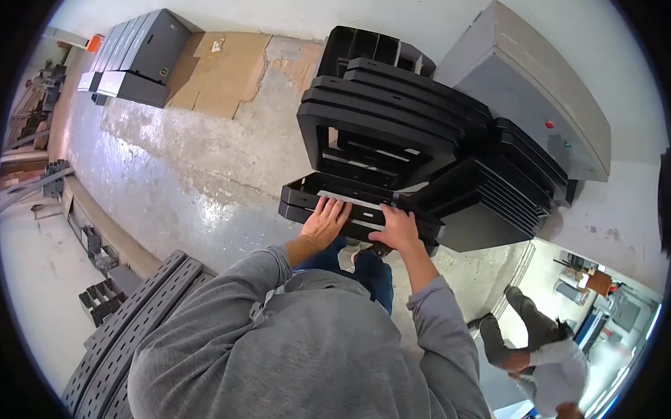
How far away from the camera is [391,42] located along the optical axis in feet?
2.627

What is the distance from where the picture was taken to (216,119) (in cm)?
122.8

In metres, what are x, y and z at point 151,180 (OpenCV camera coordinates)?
(-1.442, -0.213, 1.274)

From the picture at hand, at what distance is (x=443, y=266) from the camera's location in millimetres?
1329

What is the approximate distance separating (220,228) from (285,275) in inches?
43.99

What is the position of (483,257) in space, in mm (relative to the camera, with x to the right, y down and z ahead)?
(1070, 354, 1326)

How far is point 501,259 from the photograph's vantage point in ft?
4.283

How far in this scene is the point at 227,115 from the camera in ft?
3.999

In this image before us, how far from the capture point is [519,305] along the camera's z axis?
1.221m

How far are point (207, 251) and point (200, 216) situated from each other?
0.242 meters

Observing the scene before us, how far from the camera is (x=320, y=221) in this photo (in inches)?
21.47

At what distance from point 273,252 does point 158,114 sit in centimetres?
174.1

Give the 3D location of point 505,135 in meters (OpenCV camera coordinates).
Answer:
(0.577, -0.247, 0.554)

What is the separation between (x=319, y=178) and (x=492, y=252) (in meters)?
1.361

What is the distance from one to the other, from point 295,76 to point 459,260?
5.345 feet

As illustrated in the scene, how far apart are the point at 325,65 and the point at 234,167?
839mm

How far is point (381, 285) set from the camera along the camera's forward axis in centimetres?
74.7

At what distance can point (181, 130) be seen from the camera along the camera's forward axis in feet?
4.023
